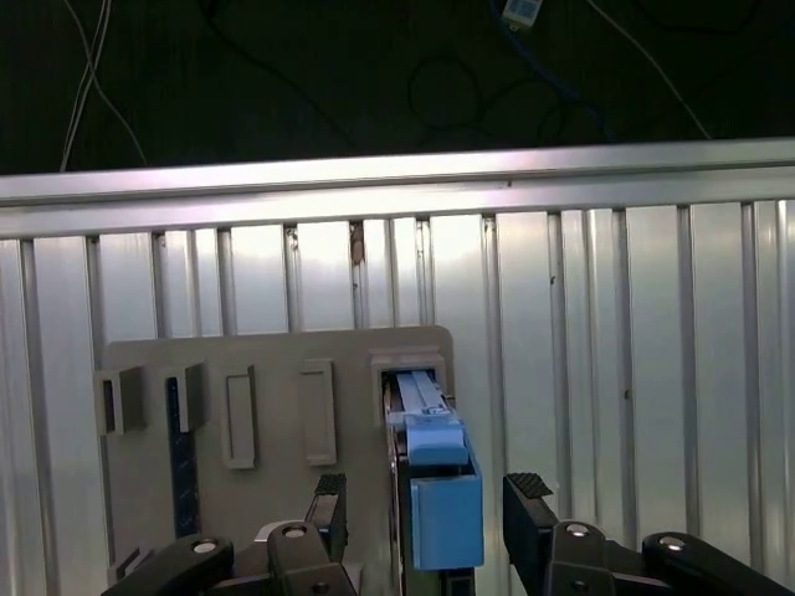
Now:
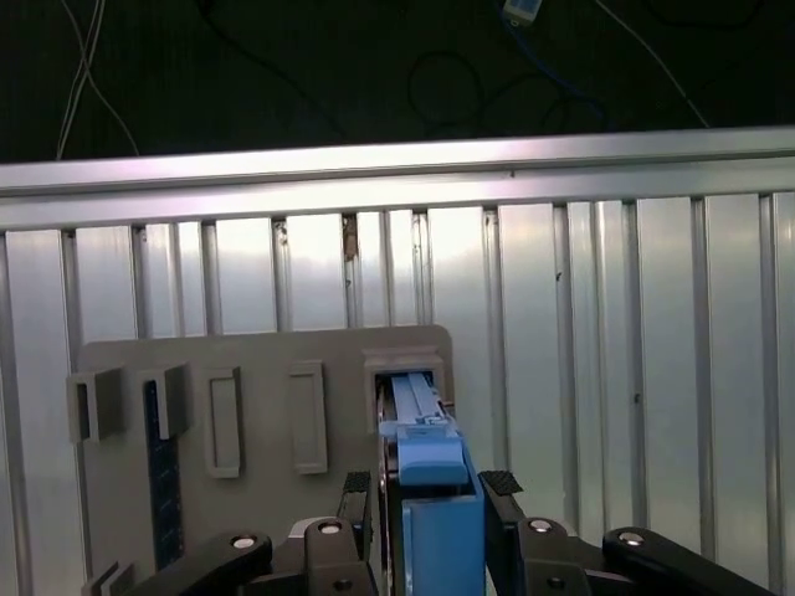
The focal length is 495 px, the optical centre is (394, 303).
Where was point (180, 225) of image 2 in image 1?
[197, 232]
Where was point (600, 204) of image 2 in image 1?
[592, 212]
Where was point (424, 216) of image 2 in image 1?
[426, 223]
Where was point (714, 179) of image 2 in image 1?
[701, 189]
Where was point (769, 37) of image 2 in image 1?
[764, 42]
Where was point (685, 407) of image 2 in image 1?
[672, 403]
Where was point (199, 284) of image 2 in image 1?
[215, 288]
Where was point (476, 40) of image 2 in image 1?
[475, 44]
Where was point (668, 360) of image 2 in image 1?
[656, 359]
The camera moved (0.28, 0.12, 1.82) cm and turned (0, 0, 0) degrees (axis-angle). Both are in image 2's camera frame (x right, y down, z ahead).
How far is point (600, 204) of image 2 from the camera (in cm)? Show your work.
Match in image 1: (592, 212)
Lens distortion: small
Corrected for the turn = (592, 212) rotated by (0, 0, 0) degrees = (592, 212)
Parallax in x = 592 - 600 = -8 px, too small to triangulate
Depth by eye ≈ 28.0 cm
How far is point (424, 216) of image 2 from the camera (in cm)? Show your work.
Match in image 1: (426, 223)
Lens distortion: small
Corrected for the turn = (426, 223) rotated by (0, 0, 0) degrees = (426, 223)
Parallax in y = 223 - 216 = 7 px, too small to triangulate
Depth by eye ≈ 28.3 cm
